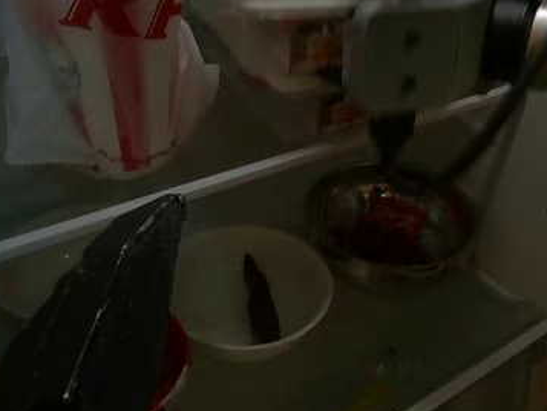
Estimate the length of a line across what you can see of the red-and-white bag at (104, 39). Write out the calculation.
True span: about 10.5 cm
Endpoints: (6, 41), (193, 39)
Span in pixels = sqrt((193 - 6)^2 + (41 - 39)^2) = 187 px
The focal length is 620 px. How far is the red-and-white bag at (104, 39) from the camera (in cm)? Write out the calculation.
Depth = focal length * true span / span in pixels = 620 * 10.5 / 187 = 34.8 cm
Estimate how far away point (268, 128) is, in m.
0.454
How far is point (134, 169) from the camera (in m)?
0.394
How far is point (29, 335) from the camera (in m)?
0.074
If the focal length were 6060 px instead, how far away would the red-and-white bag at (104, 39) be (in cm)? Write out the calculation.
Depth = focal length * true span / span in pixels = 6060 * 10.5 / 187 = 340.3 cm
